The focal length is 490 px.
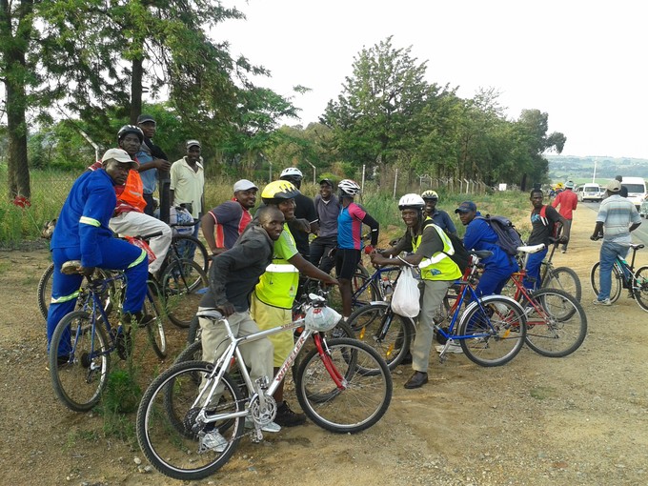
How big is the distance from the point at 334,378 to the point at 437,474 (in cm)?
96

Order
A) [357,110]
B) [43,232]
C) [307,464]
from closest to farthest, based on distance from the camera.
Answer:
[307,464] → [43,232] → [357,110]

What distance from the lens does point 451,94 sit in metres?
27.7

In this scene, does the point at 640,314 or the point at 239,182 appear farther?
the point at 640,314

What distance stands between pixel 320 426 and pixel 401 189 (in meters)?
20.4

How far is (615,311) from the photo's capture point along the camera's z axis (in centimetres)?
743

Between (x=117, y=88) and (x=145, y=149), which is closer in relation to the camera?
(x=145, y=149)

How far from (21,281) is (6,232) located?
249cm

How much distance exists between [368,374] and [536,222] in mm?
4855

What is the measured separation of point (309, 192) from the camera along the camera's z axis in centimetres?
1605

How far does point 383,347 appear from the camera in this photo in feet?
16.1

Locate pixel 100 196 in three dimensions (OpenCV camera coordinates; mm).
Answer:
(-1680, -347, 3674)

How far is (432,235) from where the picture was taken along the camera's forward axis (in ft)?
14.7

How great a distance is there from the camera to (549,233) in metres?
7.33

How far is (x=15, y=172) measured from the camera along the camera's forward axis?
10406 millimetres

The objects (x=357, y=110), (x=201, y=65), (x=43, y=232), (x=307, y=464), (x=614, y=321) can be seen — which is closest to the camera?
(x=307, y=464)

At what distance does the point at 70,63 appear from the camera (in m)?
10.0

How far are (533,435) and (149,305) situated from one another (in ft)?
12.9

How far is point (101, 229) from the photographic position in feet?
12.4

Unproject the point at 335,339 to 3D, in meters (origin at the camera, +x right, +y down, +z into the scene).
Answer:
(0.09, 0.72, 3.65)

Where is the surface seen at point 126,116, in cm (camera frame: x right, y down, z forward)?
(-484, -309, 1195)

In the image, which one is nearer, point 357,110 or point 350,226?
point 350,226

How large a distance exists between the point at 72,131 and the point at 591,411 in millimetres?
10952
